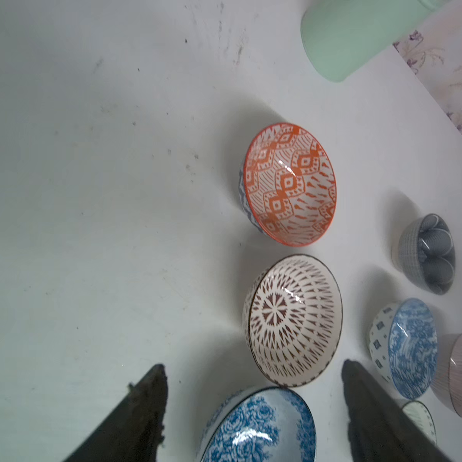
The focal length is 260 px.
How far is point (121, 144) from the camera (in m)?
0.232
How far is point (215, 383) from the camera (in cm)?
25.6
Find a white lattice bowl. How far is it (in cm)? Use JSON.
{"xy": [292, 310], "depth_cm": 29.3}
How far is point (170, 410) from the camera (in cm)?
23.2
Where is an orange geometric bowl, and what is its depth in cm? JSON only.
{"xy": [287, 177], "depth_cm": 30.9}
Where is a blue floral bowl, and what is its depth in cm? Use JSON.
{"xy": [261, 424], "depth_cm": 26.4}
